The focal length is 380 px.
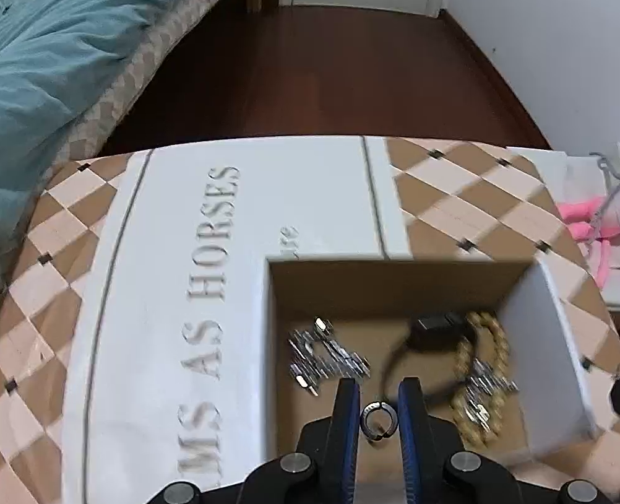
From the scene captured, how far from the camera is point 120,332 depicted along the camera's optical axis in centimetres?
25.3

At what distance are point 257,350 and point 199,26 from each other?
78.93 inches

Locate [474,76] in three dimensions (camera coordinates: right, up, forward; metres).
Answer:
(0.689, 0.799, 1.442)

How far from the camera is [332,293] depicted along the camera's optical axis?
0.774ft

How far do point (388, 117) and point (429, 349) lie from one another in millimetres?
1074

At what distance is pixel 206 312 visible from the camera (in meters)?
0.264

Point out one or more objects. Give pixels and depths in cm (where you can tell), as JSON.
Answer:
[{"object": "box", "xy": [552, 358], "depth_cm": 18.9}, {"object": "bed", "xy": [2, 86]}, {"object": "lettering", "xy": [212, 278], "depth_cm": 28.1}]

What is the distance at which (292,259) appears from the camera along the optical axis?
0.209 m

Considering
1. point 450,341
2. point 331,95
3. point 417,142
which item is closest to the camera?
point 450,341

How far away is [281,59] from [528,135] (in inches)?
39.10

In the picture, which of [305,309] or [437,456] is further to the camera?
[305,309]

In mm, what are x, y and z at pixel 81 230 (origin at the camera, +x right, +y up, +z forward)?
(-215, 25, 308)

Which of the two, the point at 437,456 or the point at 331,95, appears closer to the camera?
the point at 437,456

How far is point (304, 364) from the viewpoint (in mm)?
239

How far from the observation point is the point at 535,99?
108.1 cm

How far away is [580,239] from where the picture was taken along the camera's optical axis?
62.9cm

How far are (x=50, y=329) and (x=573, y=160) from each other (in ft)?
3.312

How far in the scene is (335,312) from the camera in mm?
254
